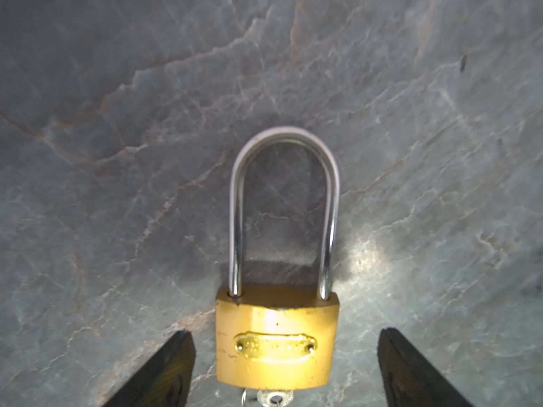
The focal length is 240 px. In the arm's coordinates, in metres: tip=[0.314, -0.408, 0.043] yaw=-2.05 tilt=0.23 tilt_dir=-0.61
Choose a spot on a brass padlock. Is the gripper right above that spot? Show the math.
Brass padlock: at (275, 322)
Going straight down, the gripper lands at: (278, 326)
Error right in the image: about -0.001 m
Error up in the image: about 0.002 m
Image right, in the arm's axes = (cos(yaw), sin(yaw)) = (cos(-2.05), sin(-2.05)) = (-0.461, -0.887)
Image up, in the arm's axes = (-sin(yaw), cos(yaw)) = (0.887, -0.461)
Move = error right * image right + error up * image up = -0.001 * (-0.461, -0.887) + 0.002 * (0.887, -0.461) = (0.002, 0.000) m
Goal = tip + move = (0.314, -0.408) + (0.002, 0.000) = (0.316, -0.408) m
Distance to move = sqrt(0.002^2 + 0.000^2) = 0.002 m
Lined up (within 0.02 m)? 0.002 < 0.02, so yes
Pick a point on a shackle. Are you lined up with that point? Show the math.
Shackle: at (299, 139)
Going straight down, the gripper lands at: (278, 326)
Error right in the image: about 0.010 m
Error up in the image: about 0.075 m
Image right, in the arm's axes = (cos(yaw), sin(yaw)) = (cos(-2.05), sin(-2.05)) = (-0.461, -0.887)
Image up, in the arm's axes = (-sin(yaw), cos(yaw)) = (0.887, -0.461)
Move = error right * image right + error up * image up = 0.010 * (-0.461, -0.887) + 0.075 * (0.887, -0.461) = (0.062, -0.043) m
Goal = tip + move = (0.314, -0.408) + (0.062, -0.043) = (0.376, -0.451) m
Distance to move = sqrt(0.062^2 + (-0.043)^2) = 0.075 m
Lined up (within 0.02 m)? 0.075 >= 0.02, so no
